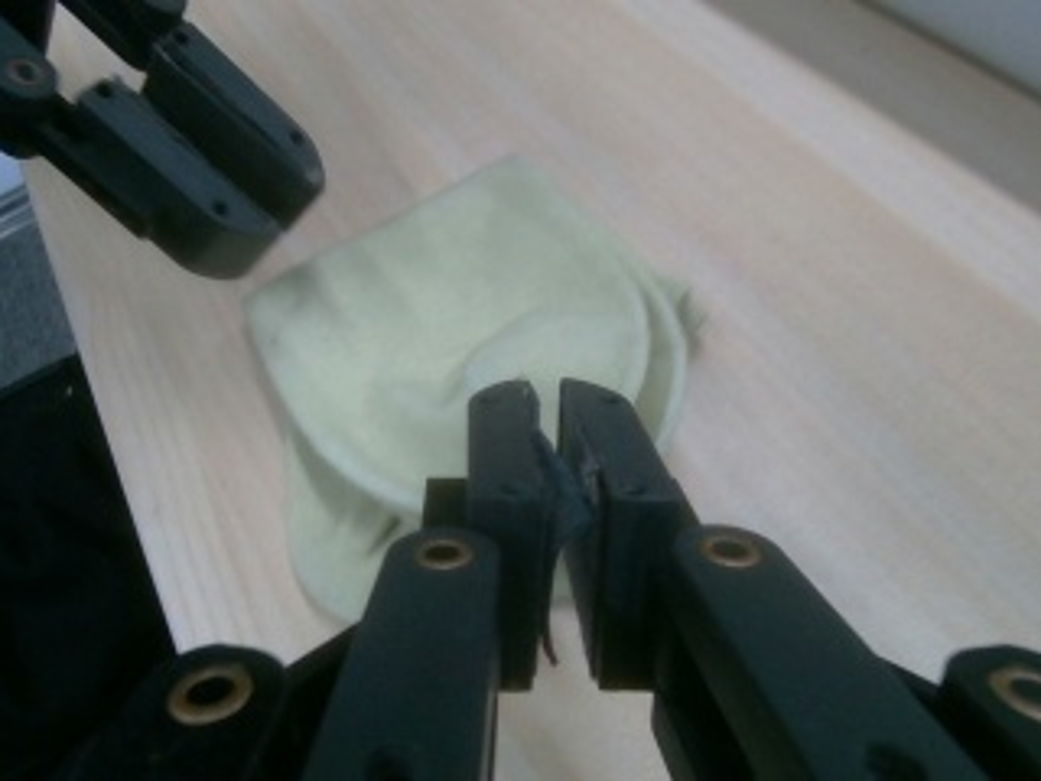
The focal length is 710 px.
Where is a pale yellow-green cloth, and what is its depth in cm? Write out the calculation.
Pixel: (489, 291)
Edges: (292, 462), (639, 262)
Span in the image = sqrt((639 - 292)^2 + (462 - 262)^2) = 401 px
Actual span ≈ 9.4 cm
Depth = focal length * actual span / span in the image = 710 * 9.4 / 401 = 16.6 cm
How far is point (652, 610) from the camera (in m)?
0.072
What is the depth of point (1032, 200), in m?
0.168
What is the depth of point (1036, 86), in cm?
17.8
